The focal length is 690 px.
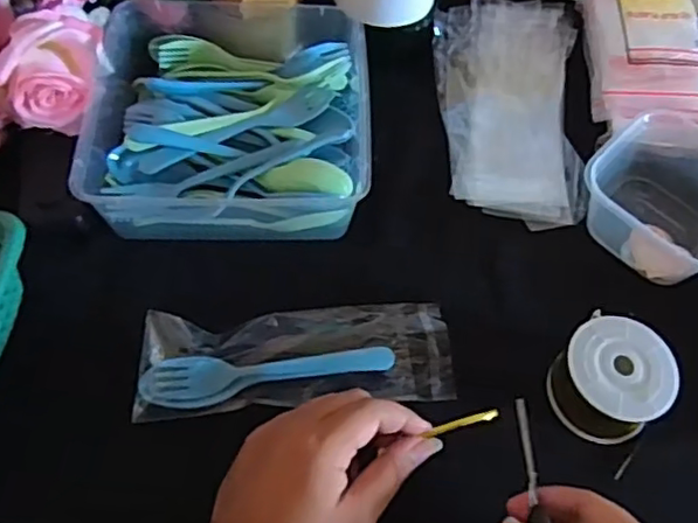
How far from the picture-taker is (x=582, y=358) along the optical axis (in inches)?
16.91

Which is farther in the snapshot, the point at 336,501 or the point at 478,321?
the point at 478,321

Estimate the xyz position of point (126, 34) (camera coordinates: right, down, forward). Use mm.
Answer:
(-181, -186, 557)

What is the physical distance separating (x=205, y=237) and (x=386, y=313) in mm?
154

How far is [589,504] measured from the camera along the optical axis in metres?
0.39

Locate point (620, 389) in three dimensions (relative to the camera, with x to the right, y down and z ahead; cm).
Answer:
(16.5, 7.7, 42.0)

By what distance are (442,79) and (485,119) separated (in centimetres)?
5.3

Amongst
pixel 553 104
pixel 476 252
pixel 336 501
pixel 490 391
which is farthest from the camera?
pixel 553 104

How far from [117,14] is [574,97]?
1.310 feet

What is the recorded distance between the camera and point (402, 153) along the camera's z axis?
54.5 cm

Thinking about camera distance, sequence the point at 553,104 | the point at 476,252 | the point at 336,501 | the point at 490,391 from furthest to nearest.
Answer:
the point at 553,104 → the point at 476,252 → the point at 490,391 → the point at 336,501

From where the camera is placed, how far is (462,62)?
0.61m

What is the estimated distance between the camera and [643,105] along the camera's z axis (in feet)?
1.81

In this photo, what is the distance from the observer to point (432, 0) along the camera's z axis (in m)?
0.59

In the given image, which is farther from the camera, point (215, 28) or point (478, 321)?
point (215, 28)

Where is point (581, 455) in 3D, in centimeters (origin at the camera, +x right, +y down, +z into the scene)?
(15.2, 12.5, 45.4)

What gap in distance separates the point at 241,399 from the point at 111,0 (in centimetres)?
34.0

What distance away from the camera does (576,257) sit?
1.720 ft

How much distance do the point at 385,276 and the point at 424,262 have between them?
0.03 metres

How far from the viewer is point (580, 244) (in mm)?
529

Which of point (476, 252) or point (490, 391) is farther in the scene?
point (476, 252)

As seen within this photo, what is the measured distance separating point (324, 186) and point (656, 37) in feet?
1.03

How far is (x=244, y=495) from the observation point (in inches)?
15.01
